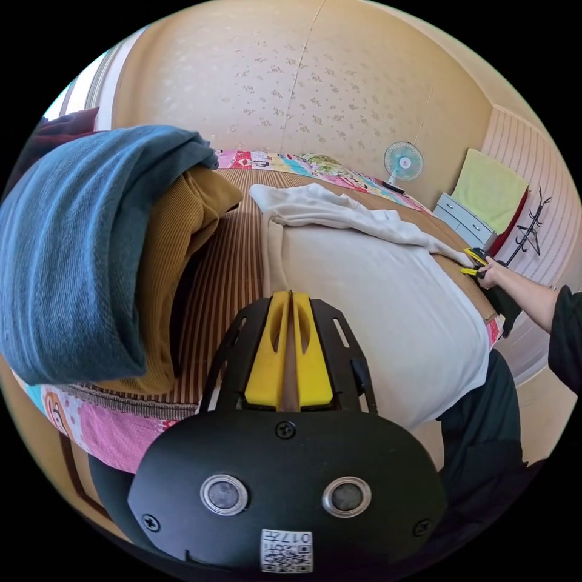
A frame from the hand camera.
Taking depth into account, the point at x=158, y=232 and the point at x=158, y=390 are 10.0 centimetres apart.
Taking depth into account, the point at x=275, y=162 and the point at x=351, y=147 are 111.4 centimetres apart.
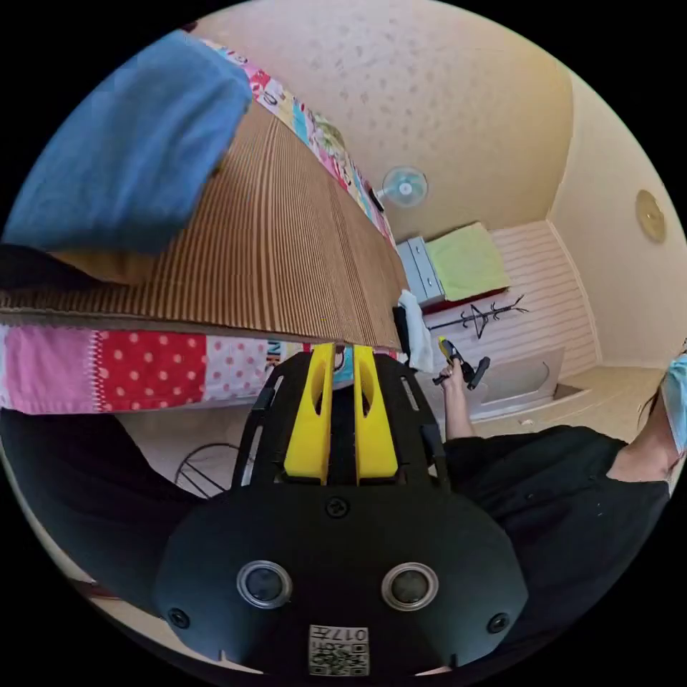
Taking depth into account, the point at x=485, y=280 and the point at x=213, y=391 are 349.1 centimetres apart.
Taking depth into account, the point at x=517, y=305 and the point at x=335, y=500 are 397.6 centimetres apart.
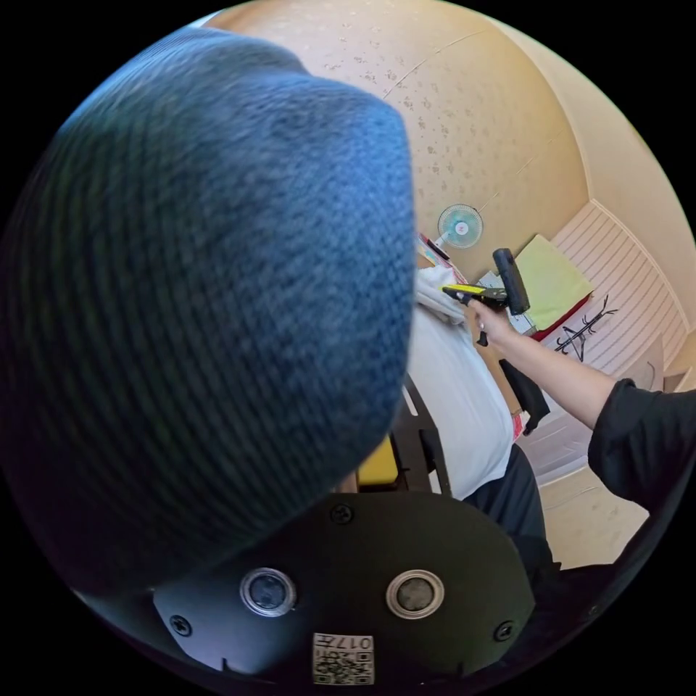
Taking depth into account, the point at x=496, y=413 and the point at x=459, y=210 are 199.0 centimetres apart.
Taking depth into account, the point at x=486, y=202 and the point at x=504, y=226 are 56.2 centimetres apart.
